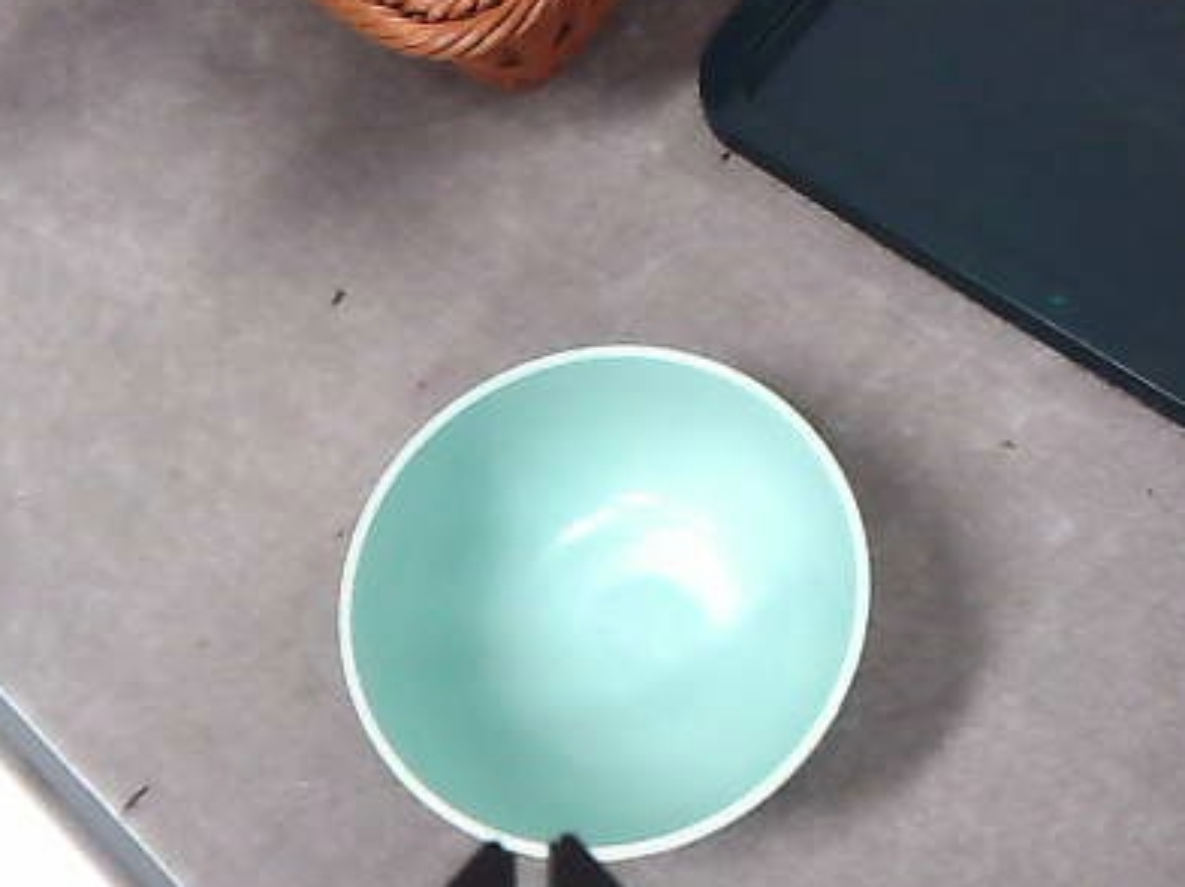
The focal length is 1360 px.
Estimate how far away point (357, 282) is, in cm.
41.6
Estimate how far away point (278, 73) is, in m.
0.45
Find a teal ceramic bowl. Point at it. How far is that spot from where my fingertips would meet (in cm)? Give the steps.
Where the fingertips would meet: at (535, 883), depth ≈ 12.3 cm
Teal ceramic bowl: at (604, 589), depth ≈ 36.1 cm
Ahead = object depth - fingertip depth = 36.1 - 12.3 = 23.8 cm
Right of the fingertips ≈ 2.0 cm
Down from the fingertips ≈ -2.1 cm
Total distance = √(ahead² + right² + down²) = √(23.8² + 2.0² + (-2.1)²) = 24.0 cm
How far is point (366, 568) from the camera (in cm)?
32.9
